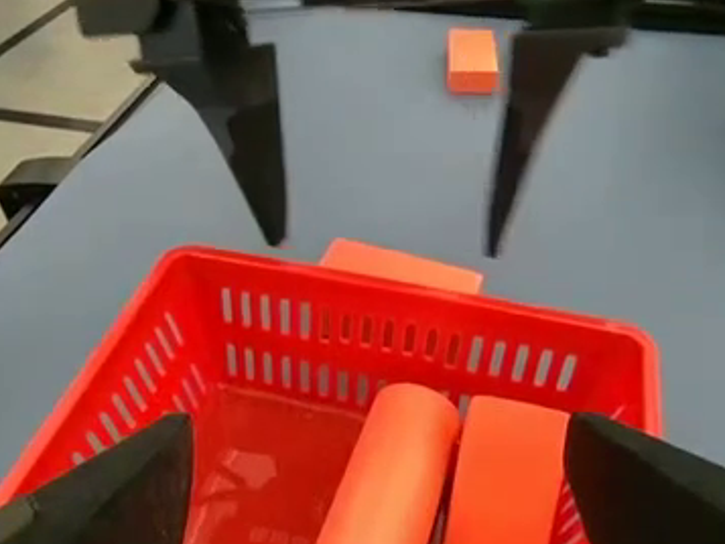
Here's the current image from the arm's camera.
Would the jaws have to travel up or down in the wrist-cam image to be aimed directly at the orange cylinder at (x=384, y=490)? Use a full sentence.
Judging by the wrist camera, the tool tip reaches alignment with the orange cylinder at (x=384, y=490) by moving down.
By how much, and which way, is the orange cylinder at (x=384, y=490) off to the side of the gripper? Use a full sentence.
Relative to the jaws, the side-to-side position of the orange cylinder at (x=384, y=490) is 0.008 m right.
In gripper-forward terms, how far away is the orange cylinder at (x=384, y=490) from the tips? Use a full sentence.
The forward offset of the orange cylinder at (x=384, y=490) from the gripper's fingertips along the gripper's pointing direction is 0.055 m.
